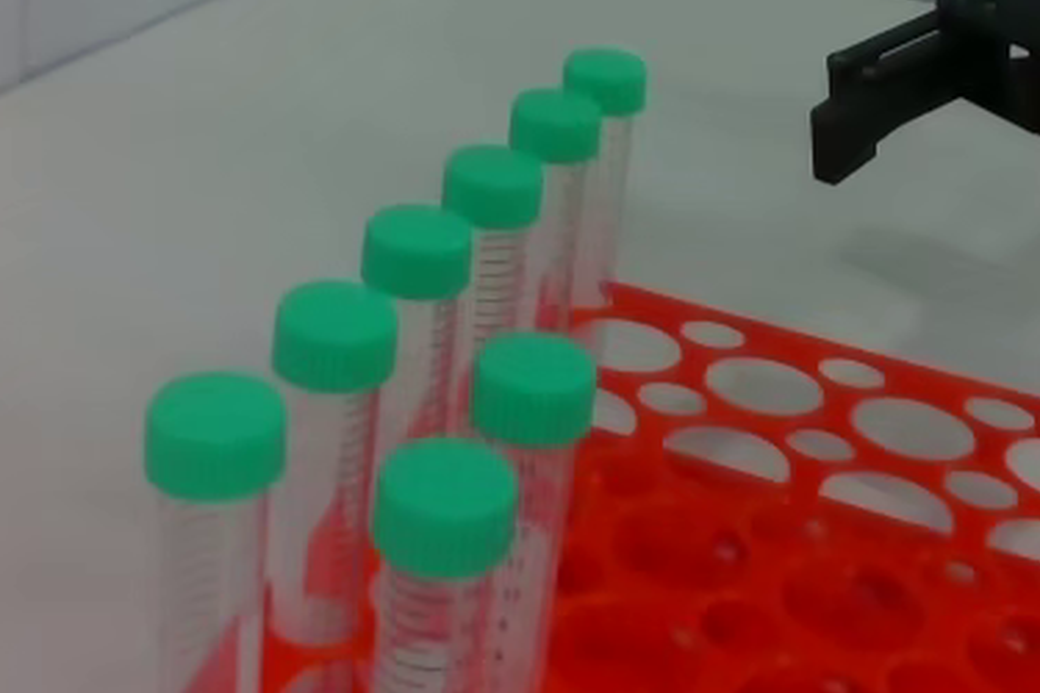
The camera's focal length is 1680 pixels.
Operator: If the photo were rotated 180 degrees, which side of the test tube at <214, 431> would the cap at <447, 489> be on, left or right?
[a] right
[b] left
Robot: [b] left
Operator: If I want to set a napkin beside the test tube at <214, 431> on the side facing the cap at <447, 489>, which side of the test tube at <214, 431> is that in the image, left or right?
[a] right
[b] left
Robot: [a] right
